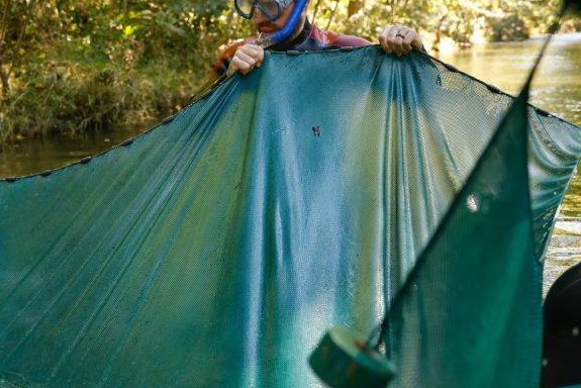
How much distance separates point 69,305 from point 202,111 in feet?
2.95

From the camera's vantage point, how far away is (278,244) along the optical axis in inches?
99.9

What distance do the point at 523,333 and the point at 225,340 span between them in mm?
1364

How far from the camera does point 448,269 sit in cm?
123

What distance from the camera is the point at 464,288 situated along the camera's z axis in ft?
4.02

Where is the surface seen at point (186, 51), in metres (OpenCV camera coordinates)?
(-1.96, -2.65, 14.42)

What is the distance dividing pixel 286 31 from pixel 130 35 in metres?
10.6

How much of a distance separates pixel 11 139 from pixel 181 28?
16.1ft

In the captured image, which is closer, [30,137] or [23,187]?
[23,187]

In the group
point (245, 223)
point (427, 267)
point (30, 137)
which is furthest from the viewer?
point (30, 137)

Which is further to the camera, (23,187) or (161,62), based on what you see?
(161,62)

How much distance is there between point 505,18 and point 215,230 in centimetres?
5958

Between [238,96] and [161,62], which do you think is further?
[161,62]

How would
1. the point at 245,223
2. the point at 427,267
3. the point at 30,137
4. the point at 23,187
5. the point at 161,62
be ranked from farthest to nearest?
the point at 161,62 → the point at 30,137 → the point at 23,187 → the point at 245,223 → the point at 427,267

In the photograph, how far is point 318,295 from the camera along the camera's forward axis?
2482 mm

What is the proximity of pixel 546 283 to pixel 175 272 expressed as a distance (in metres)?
2.67

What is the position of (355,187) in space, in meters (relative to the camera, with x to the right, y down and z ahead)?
(0.21, -0.02, 2.58)

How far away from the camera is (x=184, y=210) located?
8.73 ft

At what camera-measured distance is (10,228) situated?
10.1 feet

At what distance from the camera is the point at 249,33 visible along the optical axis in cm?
1576

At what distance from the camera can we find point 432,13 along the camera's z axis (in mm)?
32584

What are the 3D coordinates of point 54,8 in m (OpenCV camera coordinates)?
(-3.98, -3.11, 12.85)

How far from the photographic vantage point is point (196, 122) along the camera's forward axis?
2.71 metres
